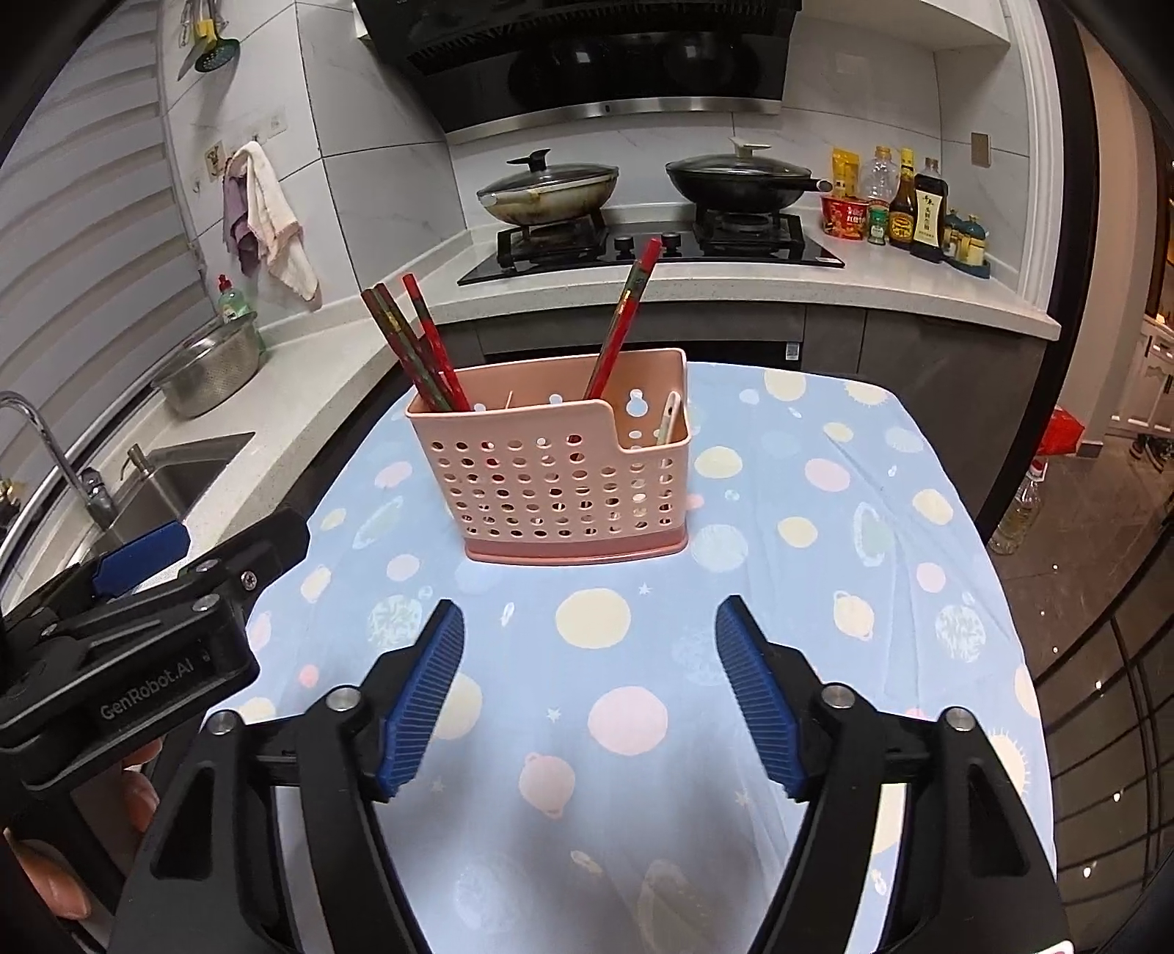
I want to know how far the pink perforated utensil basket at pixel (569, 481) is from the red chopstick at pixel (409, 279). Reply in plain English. They're about 18.5cm apart.
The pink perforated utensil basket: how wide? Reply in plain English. Something like 17.5cm.
